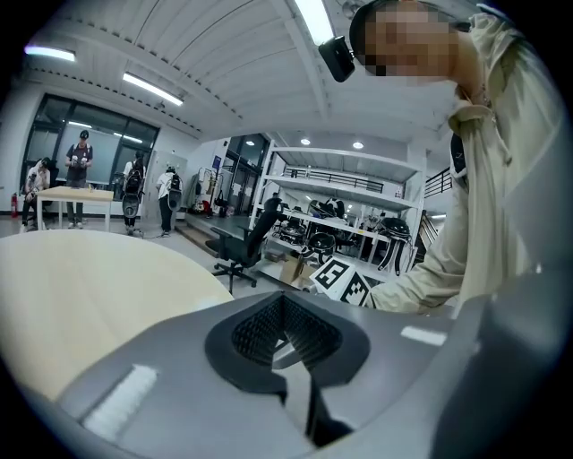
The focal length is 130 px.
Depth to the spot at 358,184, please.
approximately 6.44 m
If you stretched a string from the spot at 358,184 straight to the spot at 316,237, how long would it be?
approximately 6.43 m
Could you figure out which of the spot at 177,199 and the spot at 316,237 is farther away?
the spot at 177,199
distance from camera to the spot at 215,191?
approximately 4.19 m
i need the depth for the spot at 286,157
approximately 1.94 m
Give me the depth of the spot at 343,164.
approximately 1.67 m
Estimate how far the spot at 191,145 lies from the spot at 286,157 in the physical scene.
approximately 3.44 m
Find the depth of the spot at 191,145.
approximately 3.21 m
